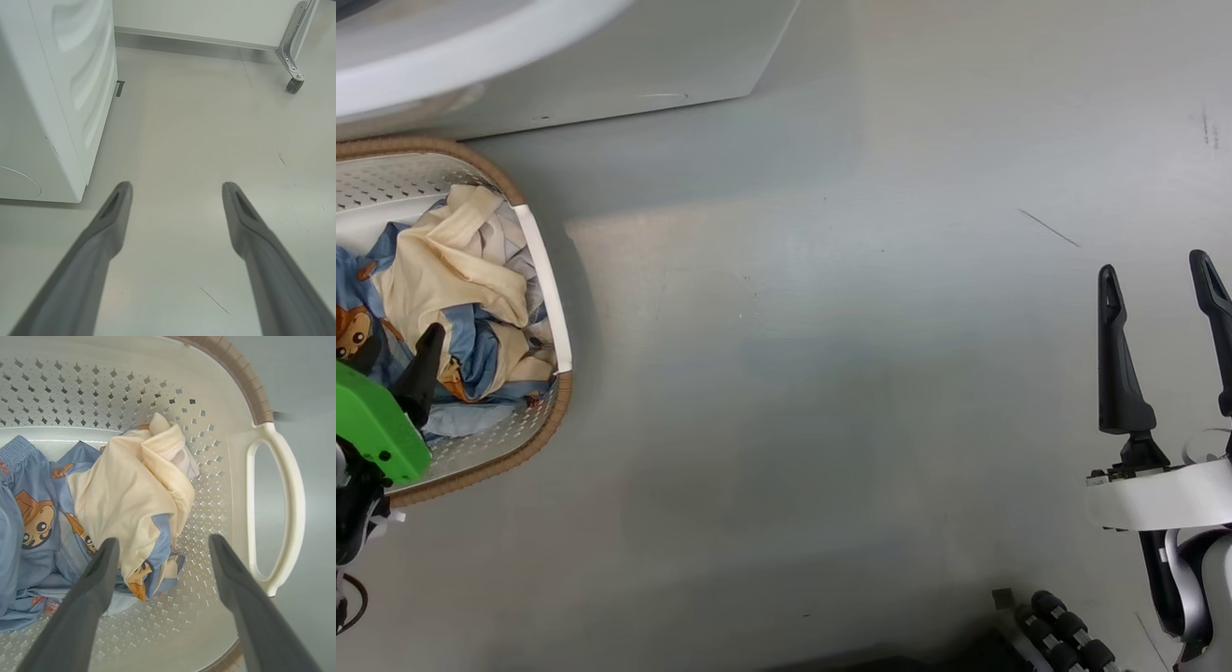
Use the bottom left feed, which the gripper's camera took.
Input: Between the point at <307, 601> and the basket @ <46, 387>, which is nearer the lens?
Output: The basket @ <46, 387>
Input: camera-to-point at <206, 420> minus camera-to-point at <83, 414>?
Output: About -3.6 centimetres
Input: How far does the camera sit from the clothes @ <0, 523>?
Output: About 15.6 centimetres
